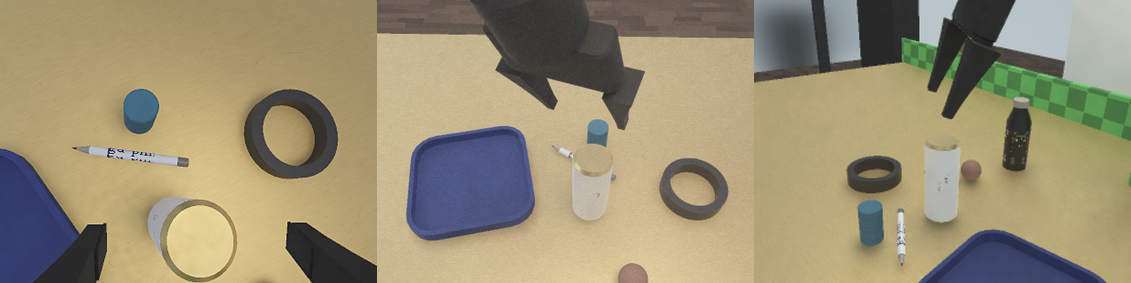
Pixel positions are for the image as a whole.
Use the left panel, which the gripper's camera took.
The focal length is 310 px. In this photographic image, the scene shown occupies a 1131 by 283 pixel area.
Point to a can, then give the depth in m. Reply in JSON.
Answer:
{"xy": [193, 237], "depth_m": 0.210}

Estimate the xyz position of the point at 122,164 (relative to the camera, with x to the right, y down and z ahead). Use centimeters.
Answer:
(-7.4, 2.5, 34.0)

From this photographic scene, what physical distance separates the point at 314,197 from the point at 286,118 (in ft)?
0.32

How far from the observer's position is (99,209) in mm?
328

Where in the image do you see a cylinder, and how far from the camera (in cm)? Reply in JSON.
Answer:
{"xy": [140, 111], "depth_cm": 29.5}

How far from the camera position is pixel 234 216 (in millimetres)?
355

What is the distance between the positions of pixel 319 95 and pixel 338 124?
0.04m

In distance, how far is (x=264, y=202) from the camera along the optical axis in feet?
1.20

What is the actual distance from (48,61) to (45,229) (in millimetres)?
185

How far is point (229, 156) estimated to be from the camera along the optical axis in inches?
14.38

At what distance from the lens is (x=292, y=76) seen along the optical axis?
399 mm

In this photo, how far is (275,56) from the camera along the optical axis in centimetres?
39.9

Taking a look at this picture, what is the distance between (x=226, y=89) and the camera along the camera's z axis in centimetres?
37.9

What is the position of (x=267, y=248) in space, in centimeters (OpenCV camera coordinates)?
(8.6, 11.7, 35.6)

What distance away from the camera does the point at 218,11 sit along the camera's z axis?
15.54 inches

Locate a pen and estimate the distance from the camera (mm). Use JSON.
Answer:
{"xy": [135, 156], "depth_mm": 334}
